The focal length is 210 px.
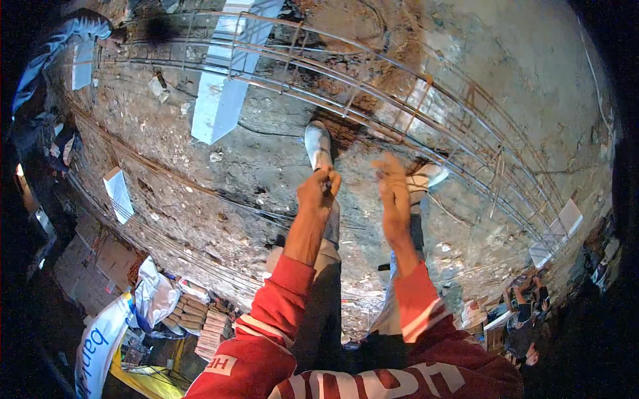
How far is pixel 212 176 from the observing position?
107.7cm

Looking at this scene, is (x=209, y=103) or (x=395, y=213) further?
(x=209, y=103)

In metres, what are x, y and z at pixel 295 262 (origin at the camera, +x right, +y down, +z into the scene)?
(-0.036, 0.125, 0.341)

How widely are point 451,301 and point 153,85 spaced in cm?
280.0

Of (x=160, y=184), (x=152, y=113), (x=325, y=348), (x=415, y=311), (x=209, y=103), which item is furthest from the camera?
(x=160, y=184)

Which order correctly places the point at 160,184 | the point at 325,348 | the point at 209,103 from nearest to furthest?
the point at 325,348, the point at 209,103, the point at 160,184

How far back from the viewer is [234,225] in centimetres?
132.2

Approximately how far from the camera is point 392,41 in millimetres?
547

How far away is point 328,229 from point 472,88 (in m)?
0.798

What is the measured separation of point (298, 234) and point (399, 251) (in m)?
0.193

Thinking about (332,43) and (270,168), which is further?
(270,168)

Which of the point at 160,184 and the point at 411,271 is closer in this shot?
the point at 411,271

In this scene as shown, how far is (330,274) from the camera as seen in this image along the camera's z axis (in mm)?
512

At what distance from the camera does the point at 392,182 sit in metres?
0.329

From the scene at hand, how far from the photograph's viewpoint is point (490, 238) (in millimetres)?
958

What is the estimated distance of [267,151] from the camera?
2.953ft

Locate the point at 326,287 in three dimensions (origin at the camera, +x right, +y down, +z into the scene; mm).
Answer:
(29, 254, 496)

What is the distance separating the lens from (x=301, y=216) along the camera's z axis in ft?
1.225

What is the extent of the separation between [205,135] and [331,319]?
740 millimetres

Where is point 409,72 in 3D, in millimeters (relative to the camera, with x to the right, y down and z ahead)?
(352, -444, 611)

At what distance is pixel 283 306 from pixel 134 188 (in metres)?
1.996

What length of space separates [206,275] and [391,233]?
98.26 inches

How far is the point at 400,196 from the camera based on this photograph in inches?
12.98
